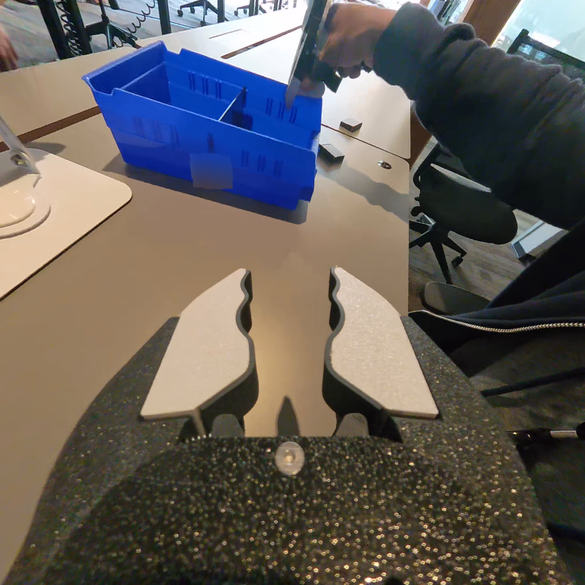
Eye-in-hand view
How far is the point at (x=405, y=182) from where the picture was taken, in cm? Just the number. 55.8
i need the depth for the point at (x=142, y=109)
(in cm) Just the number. 29.6
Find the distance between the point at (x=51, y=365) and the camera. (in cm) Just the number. 20.7
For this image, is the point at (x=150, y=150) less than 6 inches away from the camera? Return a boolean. False
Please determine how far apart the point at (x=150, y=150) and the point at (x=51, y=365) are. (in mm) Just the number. 292
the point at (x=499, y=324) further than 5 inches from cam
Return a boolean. True
